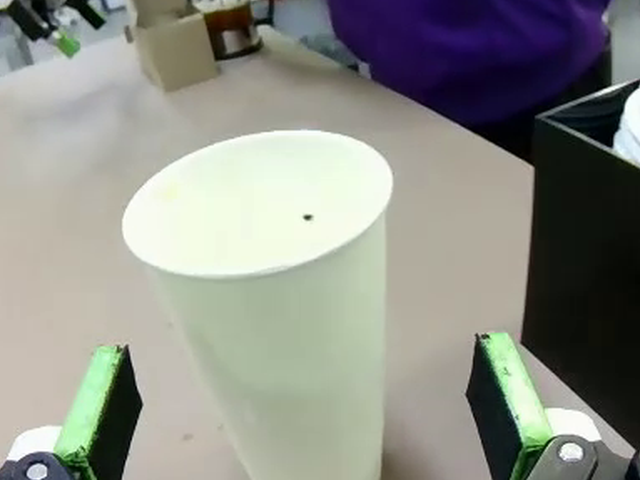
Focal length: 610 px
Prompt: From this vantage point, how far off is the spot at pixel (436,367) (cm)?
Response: 33.8 cm.

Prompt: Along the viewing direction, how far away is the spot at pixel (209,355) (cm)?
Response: 19.1 cm.

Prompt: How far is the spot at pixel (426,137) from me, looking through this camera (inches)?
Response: 22.2 in.

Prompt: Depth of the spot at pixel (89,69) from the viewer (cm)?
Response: 94.6 cm.

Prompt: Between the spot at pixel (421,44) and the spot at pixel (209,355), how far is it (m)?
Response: 0.496 m.

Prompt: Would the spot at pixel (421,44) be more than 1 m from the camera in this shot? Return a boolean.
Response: False

